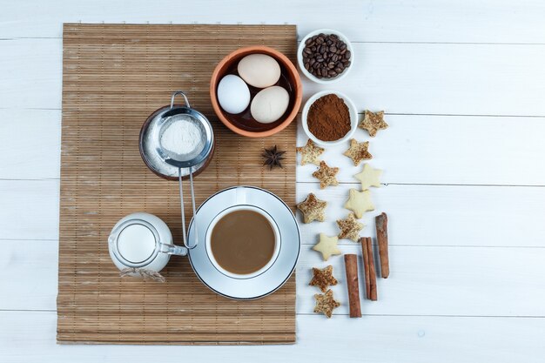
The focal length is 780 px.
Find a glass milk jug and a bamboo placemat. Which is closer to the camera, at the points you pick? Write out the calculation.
Glass milk jug: pixel (142, 245), depth ≈ 94.6 cm
Bamboo placemat: pixel (127, 185), depth ≈ 105.5 cm
Compare the depths: 94.6 < 105.5
Closer: glass milk jug
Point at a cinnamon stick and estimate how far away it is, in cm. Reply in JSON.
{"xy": [383, 243], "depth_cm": 105.7}
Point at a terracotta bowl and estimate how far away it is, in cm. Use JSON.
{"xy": [245, 116], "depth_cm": 102.5}
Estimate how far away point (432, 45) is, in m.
1.08
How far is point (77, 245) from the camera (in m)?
1.05
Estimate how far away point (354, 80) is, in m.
1.08
